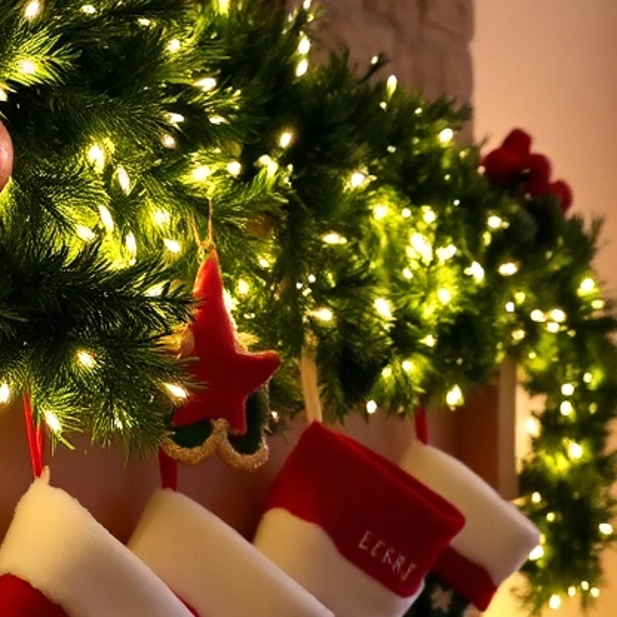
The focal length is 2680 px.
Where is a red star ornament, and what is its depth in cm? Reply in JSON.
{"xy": [218, 358], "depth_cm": 214.2}
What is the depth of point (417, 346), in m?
2.590
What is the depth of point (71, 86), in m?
2.028
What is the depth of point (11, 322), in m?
1.964
